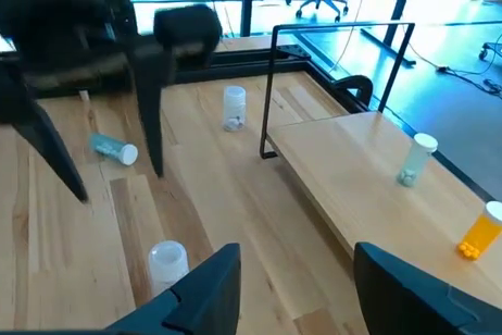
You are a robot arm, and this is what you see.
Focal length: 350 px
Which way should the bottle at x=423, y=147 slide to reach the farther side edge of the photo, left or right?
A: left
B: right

A

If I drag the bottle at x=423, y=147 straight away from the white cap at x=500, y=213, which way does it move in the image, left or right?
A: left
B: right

A

